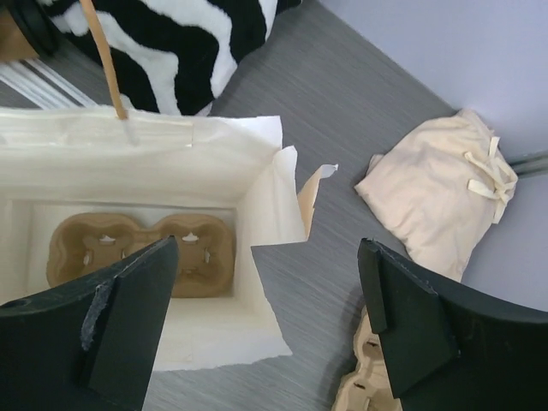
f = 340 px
farthest of the spot at pixel (x=487, y=210) and the spot at pixel (x=274, y=396)	the spot at pixel (x=487, y=210)
the spot at pixel (x=345, y=253) z-depth	53.2 cm
distance between the spot at pixel (x=381, y=290) and the spot at pixel (x=342, y=303)	42.1 cm
direct distance the spot at pixel (x=387, y=161)–the spot at pixel (x=360, y=105)	10.7 cm
which farther the spot at pixel (x=387, y=161) vs the spot at pixel (x=381, y=290)	the spot at pixel (x=387, y=161)
